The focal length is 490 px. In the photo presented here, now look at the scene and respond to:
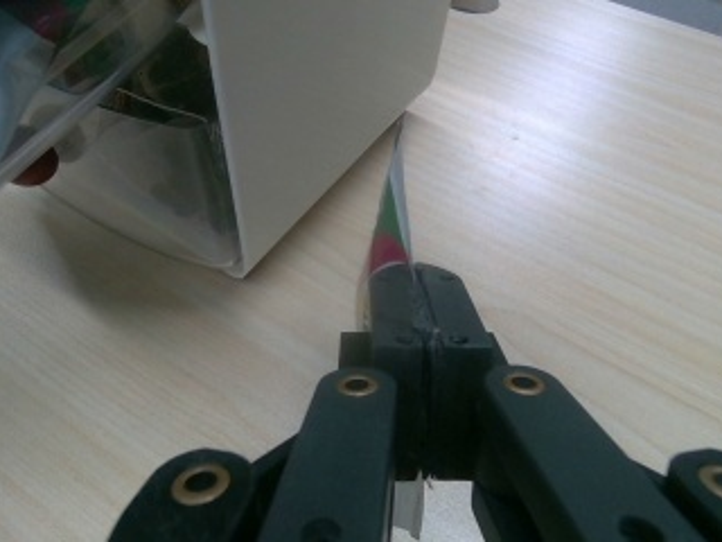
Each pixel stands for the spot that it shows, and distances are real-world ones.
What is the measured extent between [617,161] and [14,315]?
286 mm

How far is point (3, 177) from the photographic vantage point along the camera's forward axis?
0.296ft

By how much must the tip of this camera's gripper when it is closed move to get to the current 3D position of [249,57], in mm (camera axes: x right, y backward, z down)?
(-36, -4, -59)

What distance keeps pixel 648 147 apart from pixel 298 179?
0.693 feet

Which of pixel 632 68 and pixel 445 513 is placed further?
pixel 632 68

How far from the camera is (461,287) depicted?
10.9 centimetres

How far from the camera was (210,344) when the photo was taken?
0.175 meters

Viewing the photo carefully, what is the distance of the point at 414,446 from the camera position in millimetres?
81

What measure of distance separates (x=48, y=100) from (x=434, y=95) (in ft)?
0.745

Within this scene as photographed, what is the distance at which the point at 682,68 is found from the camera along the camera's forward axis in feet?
1.093

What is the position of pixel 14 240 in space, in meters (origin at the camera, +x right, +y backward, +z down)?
(-0.138, -0.195, -0.012)

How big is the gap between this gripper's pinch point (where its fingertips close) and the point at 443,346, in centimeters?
3.0

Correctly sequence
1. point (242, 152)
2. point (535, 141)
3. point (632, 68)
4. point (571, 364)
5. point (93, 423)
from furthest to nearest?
point (632, 68) → point (535, 141) → point (571, 364) → point (93, 423) → point (242, 152)

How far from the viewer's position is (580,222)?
0.230m

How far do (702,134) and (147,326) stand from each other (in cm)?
31.6

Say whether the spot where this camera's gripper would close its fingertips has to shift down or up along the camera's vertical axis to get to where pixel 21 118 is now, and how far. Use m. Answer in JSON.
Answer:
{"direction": "up", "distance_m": 0.036}

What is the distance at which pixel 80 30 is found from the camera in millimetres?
89

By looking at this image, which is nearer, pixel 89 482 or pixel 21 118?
pixel 21 118

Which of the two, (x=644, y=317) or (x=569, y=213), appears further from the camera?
(x=569, y=213)

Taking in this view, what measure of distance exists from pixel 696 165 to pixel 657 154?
2.1cm

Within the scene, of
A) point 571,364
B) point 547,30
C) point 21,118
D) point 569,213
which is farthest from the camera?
point 547,30

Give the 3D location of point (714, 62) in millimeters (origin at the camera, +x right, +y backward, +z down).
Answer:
(251, -344, -148)

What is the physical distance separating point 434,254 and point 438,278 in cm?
9.5

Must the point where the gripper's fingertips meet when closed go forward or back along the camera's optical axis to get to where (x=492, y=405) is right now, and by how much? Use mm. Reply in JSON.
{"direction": "back", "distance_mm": 43}

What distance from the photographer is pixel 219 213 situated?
0.148 metres

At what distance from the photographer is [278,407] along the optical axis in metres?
0.163

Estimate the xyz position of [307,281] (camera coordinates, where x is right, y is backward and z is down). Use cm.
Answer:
(-2.1, -19.5, 0.4)
